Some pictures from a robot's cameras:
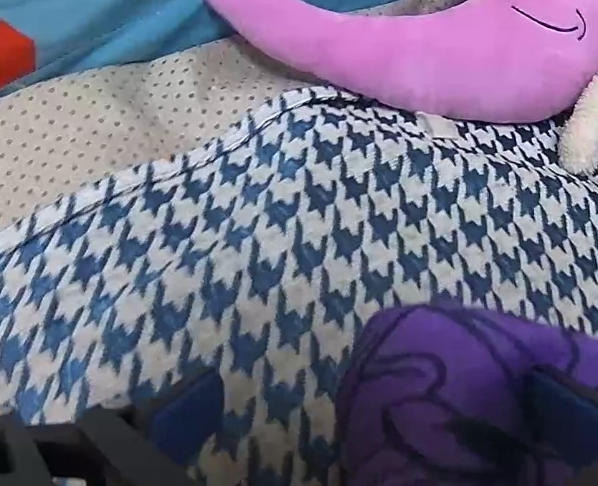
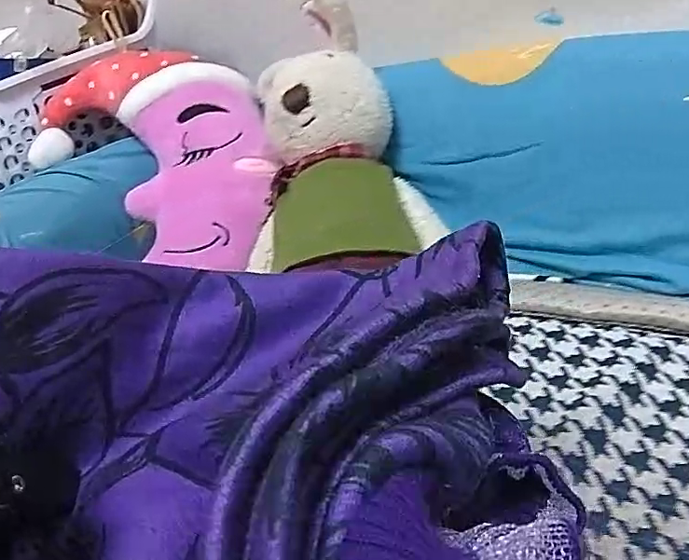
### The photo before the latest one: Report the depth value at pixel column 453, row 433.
5.4 inches

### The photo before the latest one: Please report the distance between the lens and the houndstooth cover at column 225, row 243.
9.1 inches

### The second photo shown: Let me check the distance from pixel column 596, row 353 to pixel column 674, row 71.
7.6 inches

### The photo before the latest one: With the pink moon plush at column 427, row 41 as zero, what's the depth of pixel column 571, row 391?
-7.7 inches

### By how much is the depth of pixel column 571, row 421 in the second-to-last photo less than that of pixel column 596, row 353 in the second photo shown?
11.4 inches

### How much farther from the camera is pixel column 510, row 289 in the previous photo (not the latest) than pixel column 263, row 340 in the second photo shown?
1.8 inches

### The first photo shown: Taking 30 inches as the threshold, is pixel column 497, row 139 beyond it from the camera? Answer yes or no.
No

